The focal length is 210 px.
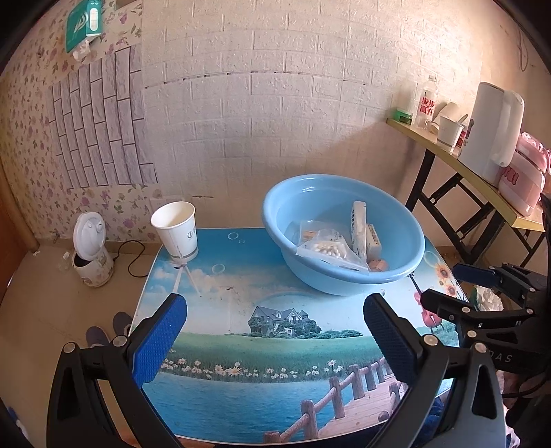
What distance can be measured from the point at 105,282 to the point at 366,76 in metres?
1.466

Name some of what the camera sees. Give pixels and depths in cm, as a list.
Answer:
- paper cup (177, 229): 28.6 cm

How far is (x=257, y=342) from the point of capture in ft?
0.791

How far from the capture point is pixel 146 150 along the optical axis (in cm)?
67.0

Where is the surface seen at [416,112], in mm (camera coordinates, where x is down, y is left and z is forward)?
(-462, -538, 575)

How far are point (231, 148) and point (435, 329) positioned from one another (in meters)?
0.768

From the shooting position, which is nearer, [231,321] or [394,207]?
[231,321]

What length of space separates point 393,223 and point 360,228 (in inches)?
2.77

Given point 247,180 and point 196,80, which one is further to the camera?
point 247,180

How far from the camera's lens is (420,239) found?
0.848 feet

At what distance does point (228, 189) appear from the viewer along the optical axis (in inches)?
31.97

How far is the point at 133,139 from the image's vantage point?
628 mm

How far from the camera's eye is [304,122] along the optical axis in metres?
0.646

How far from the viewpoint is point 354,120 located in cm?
63.1

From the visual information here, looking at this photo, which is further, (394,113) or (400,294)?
(394,113)

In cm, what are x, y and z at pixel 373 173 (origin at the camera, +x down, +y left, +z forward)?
(-24.5, -40.0, 77.0)

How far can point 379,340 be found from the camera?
0.082 metres

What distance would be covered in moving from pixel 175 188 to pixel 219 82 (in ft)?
1.496
